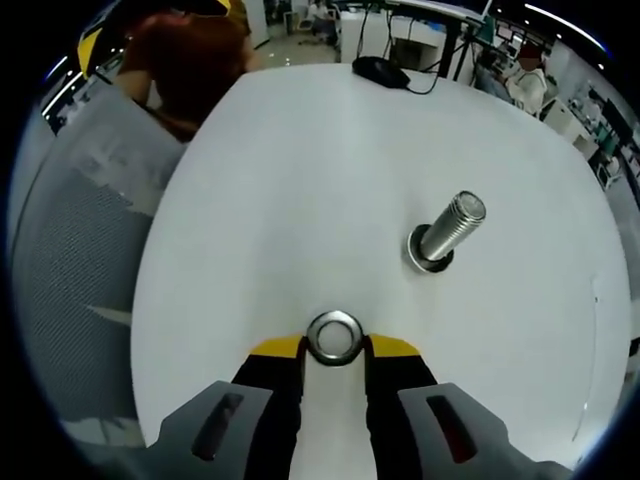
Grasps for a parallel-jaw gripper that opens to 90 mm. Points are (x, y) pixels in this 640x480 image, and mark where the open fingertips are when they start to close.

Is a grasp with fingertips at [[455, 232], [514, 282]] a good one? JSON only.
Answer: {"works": false, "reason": "finger_hits_object"}

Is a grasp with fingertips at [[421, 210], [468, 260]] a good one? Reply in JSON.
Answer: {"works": true}

